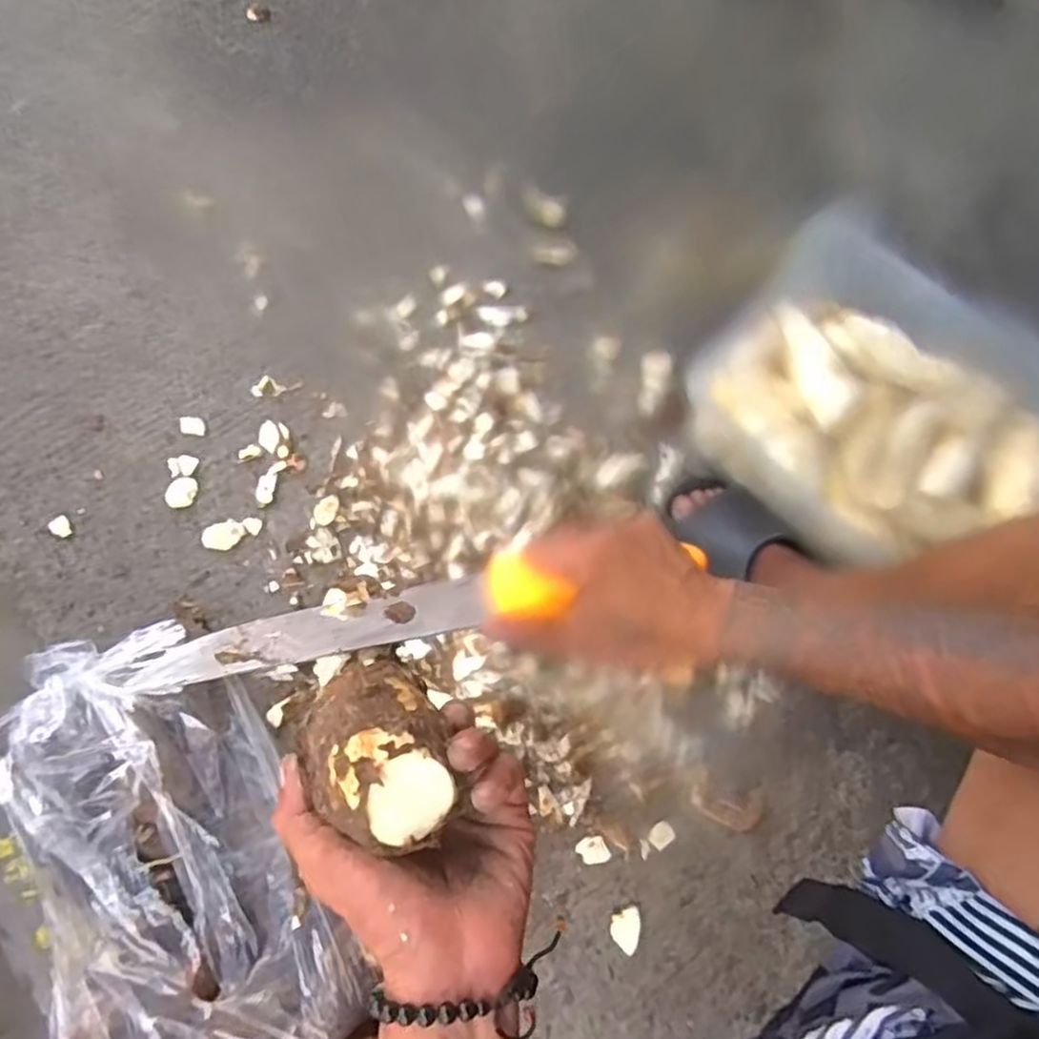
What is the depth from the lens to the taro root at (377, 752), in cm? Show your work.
Edges: (378, 651), (378, 853)
True size parallel to the image plane ~ 9.2 cm
Size in the image = 853 - 651 = 202 px
Focal length ~ 730 px
Distance from the camera = focal length * true size / size in the image = 730 * 9.2 / 202 = 33.2 cm
